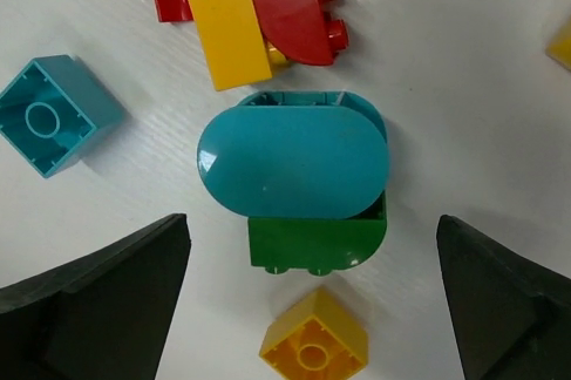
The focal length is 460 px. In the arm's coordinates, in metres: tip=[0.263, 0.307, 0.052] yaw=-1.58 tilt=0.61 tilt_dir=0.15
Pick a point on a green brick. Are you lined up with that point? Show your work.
Green brick: pixel (317, 241)
Where the gripper would land if lowered vertically: (313, 221)
Offset right in the image ≈ 0.001 m
Offset up in the image ≈ -0.008 m
Image right, in the arm's axes = (cos(yaw), sin(yaw)) = (cos(-1.58), sin(-1.58)) = (-0.009, -1.000)
Image up, in the arm's axes = (-sin(yaw), cos(yaw)) = (1.000, -0.009)
Move = offset right × image right + offset up × image up = 0.001 × (-0.009, -1.000) + (-0.008) × (1.000, -0.009) = (-0.008, -0.001) m
New position = tip + move = (0.263, 0.307) + (-0.008, -0.001) = (0.255, 0.306) m
Length of the move = √((-0.008)² + (-0.001)²) = 0.008 m
Lined up (within 0.02 m)? 0.008 < 0.02, so yes
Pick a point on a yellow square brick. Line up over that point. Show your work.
Yellow square brick: pixel (314, 343)
Where the gripper would land if lowered vertically: (313, 221)
Offset right in the image ≈ -0.002 m
Offset up in the image ≈ -0.057 m
Image right, in the arm's axes = (cos(yaw), sin(yaw)) = (cos(-1.58), sin(-1.58)) = (-0.009, -1.000)
Image up, in the arm's axes = (-sin(yaw), cos(yaw)) = (1.000, -0.009)
Move = offset right × image right + offset up × image up = -0.002 × (-0.009, -1.000) + (-0.057) × (1.000, -0.009) = (-0.057, 0.003) m
New position = tip + move = (0.263, 0.307) + (-0.057, 0.003) = (0.206, 0.310) m
Length of the move = √((-0.057)² + 0.003²) = 0.057 m
Lined up already (within 0.02 m)? 0.057 ≥ 0.02, so no
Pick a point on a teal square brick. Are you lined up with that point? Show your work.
Teal square brick: pixel (52, 114)
Where the gripper would land if lowered vertically: (313, 221)
Offset right in the image ≈ -0.098 m
Offset up in the image ≈ 0.033 m
Image right, in the arm's axes = (cos(yaw), sin(yaw)) = (cos(-1.58), sin(-1.58)) = (-0.009, -1.000)
Image up, in the arm's axes = (-sin(yaw), cos(yaw)) = (1.000, -0.009)
Move = offset right × image right + offset up × image up = -0.098 × (-0.009, -1.000) + 0.033 × (1.000, -0.009) = (0.034, 0.098) m
New position = tip + move = (0.263, 0.307) + (0.034, 0.098) = (0.297, 0.405) m
Length of the move = √(0.034² + 0.098²) = 0.104 m
Lined up (within 0.02 m)? 0.104 ≥ 0.02, so no
